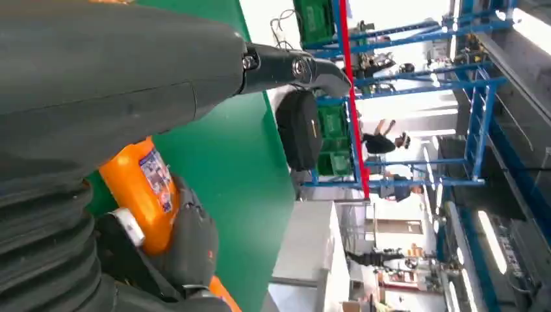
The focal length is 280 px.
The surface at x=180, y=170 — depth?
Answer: approx. 0.516 m
